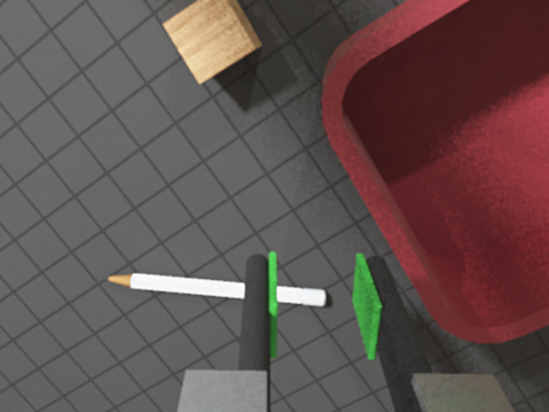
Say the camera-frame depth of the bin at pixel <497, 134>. Looks like 25.8cm.
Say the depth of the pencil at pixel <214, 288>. Looks like 29.0cm.
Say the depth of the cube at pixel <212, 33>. Looks like 22.9cm.
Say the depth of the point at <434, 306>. Looks like 21.8cm.
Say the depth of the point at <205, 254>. Looks like 29.3cm.
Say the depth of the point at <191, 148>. Looks like 27.5cm.
